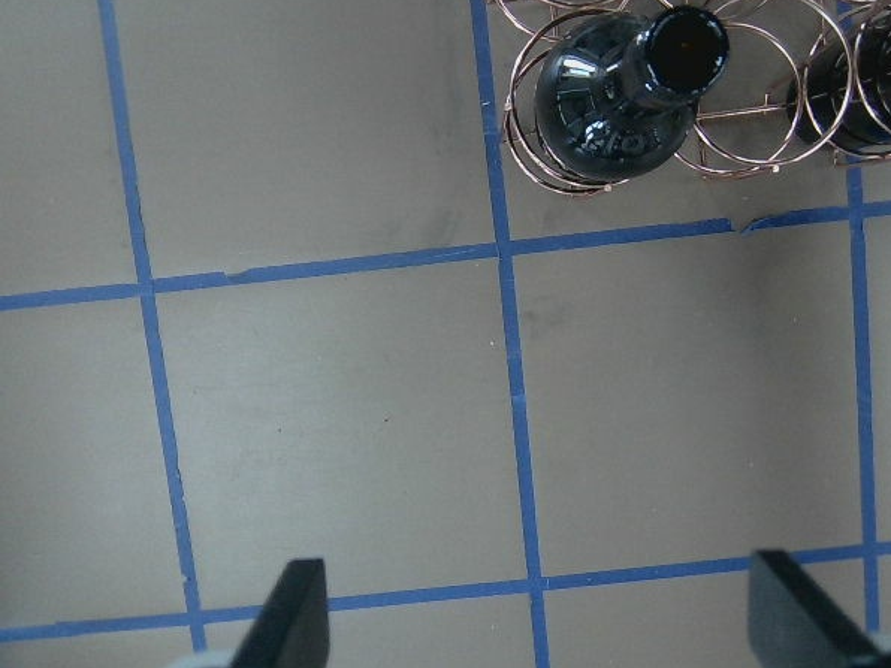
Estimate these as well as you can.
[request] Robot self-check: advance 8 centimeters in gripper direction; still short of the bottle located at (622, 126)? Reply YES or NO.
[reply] YES.
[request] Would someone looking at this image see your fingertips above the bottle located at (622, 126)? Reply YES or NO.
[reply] NO.
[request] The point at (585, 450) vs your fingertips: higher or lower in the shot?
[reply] Higher.
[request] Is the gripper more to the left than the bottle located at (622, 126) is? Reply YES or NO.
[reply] YES.
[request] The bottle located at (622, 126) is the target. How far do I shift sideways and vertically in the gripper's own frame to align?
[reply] Right by 4.7 centimeters; up by 12.5 centimeters.
